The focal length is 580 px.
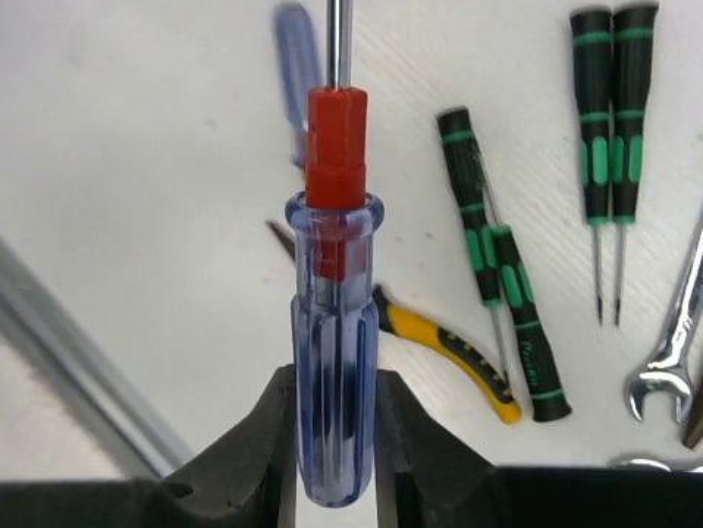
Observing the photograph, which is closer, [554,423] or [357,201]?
[357,201]

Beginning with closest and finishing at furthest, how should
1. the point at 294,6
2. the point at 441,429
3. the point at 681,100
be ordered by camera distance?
the point at 441,429
the point at 681,100
the point at 294,6

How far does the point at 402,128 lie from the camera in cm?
29.8

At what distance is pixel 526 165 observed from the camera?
0.939 ft

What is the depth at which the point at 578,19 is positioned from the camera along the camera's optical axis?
267mm

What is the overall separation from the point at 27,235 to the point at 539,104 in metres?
0.301

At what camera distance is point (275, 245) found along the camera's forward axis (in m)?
0.314

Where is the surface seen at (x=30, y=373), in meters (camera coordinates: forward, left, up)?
(0.347, 0.198, -0.067)

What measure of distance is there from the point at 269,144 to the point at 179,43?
3.02 inches

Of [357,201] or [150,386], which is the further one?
[150,386]

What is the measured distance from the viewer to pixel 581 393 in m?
0.285

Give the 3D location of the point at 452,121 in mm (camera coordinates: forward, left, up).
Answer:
(278, -48, 68)

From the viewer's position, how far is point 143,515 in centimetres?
3.7

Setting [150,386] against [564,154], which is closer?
[564,154]

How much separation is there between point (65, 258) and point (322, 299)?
0.281m

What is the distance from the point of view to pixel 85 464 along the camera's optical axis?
1.116ft

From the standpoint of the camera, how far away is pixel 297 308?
0.120 metres

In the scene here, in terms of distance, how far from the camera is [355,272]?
0.113 metres

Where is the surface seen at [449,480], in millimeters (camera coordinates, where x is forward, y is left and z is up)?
(77, -13, -29)

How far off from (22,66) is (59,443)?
22.8cm

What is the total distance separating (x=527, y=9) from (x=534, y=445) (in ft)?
0.705

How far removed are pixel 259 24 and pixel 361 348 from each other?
0.245 meters

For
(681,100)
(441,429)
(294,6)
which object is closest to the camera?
(441,429)
